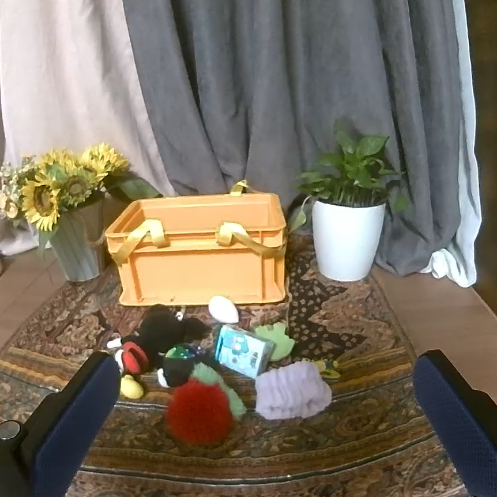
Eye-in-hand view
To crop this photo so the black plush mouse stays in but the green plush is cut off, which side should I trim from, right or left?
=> right
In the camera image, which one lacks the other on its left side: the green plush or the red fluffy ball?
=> the red fluffy ball
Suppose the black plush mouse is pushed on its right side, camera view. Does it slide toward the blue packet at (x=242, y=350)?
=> no
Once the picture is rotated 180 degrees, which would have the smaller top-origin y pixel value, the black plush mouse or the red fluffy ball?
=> the red fluffy ball
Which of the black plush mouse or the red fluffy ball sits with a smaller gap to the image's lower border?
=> the red fluffy ball
